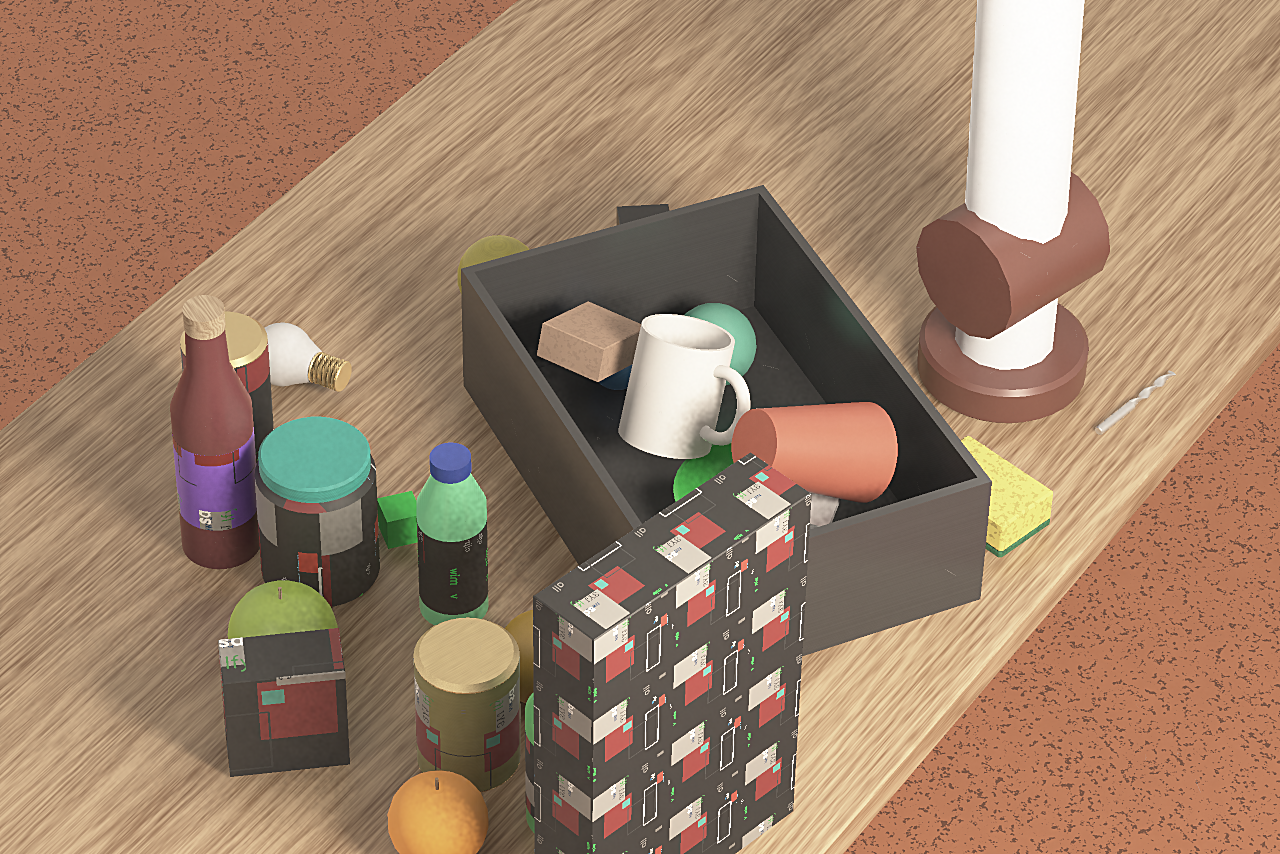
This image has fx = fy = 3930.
Q: Checking: how far is the cube at (398, 519) from my camera right now in metres?
A: 2.96 m
Q: Please estimate how far the bottle at (213, 445) lies from the spot at pixel (616, 538). Report lengths in metres.
A: 0.30 m
Q: What's the range from the camera to the spot at pixel (772, 282) in metres?
A: 3.14 m
Q: How far are the cube at (398, 519) and the can at (468, 701) from each other in metres?
A: 0.27 m
Q: what depth is the can at (468, 701) at
Report lengths in metres.
A: 2.72 m
Q: How far off is the spot at pixel (587, 395) from whoever took this picture in metres?
A: 3.11 m
